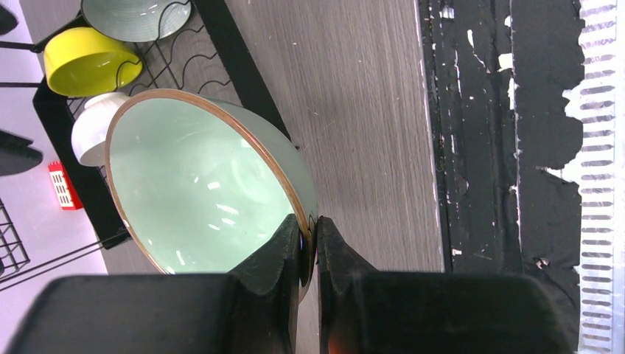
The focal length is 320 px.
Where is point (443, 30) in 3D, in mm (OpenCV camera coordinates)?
(113, -128, 272)

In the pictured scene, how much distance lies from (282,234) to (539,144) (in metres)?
0.249

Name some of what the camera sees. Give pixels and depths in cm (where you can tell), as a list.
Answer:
- lime-yellow bowl (88, 58)
- white bowl (92, 136): 36.6 cm
- pale grey bowl (136, 15): 38.6 cm
- pale mint bowl (199, 192): 19.1 cm

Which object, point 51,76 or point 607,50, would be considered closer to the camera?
point 607,50

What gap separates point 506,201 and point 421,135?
0.311 ft

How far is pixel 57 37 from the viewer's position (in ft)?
1.229

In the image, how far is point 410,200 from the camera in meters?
0.326

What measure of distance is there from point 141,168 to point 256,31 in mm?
252

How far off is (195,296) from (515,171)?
0.304 m

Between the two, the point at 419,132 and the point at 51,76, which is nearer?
the point at 419,132

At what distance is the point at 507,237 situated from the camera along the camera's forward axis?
28.8cm

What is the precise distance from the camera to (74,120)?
572 millimetres

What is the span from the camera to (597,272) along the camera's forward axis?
0.855 ft

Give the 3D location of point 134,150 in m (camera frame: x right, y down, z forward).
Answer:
(-0.091, -0.015, 0.163)

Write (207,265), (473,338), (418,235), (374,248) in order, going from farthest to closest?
1. (374,248)
2. (418,235)
3. (207,265)
4. (473,338)

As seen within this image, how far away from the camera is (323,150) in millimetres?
359

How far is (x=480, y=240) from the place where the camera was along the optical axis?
30.1 centimetres

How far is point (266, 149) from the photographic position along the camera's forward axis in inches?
4.73
